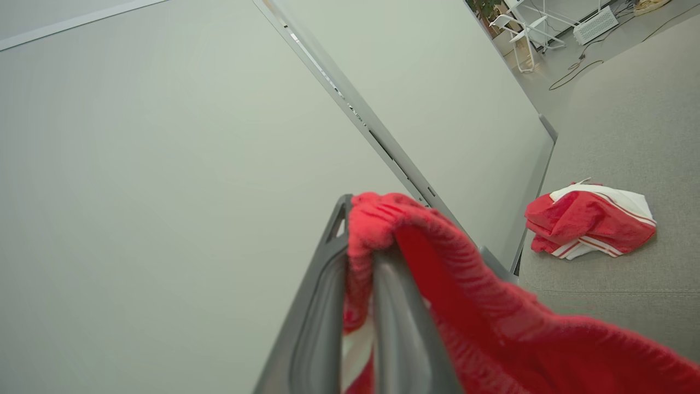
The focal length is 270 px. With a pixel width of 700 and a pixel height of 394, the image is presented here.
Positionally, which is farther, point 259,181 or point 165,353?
point 259,181

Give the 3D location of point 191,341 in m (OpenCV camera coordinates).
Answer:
(-0.253, 0.245, 0.408)

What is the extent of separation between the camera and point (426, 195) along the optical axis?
0.788 metres

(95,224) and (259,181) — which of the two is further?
(259,181)

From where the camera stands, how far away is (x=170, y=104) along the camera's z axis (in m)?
0.474

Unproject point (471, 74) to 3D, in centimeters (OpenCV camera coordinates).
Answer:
(49.3, -46.1, 107.4)

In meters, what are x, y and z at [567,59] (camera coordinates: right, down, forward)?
(2.062, -1.219, 2.435)

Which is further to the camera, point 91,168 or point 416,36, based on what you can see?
point 416,36

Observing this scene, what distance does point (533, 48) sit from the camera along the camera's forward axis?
3115 mm

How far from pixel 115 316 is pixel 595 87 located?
1.373 m

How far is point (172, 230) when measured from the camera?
0.429 metres

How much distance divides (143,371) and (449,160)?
881mm

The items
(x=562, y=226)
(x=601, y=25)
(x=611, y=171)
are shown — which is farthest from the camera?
(x=601, y=25)

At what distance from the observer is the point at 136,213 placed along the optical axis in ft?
1.335

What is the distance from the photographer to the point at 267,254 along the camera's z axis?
50.7 centimetres

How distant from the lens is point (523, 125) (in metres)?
1.188

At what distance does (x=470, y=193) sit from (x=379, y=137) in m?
0.375

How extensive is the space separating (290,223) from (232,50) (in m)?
0.398

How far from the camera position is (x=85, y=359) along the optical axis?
0.334 m

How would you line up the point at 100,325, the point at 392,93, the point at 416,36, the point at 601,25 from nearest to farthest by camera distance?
the point at 100,325 < the point at 392,93 < the point at 416,36 < the point at 601,25

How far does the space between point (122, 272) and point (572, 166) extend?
937 millimetres

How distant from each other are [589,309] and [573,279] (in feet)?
0.162

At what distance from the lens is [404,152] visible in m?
0.781
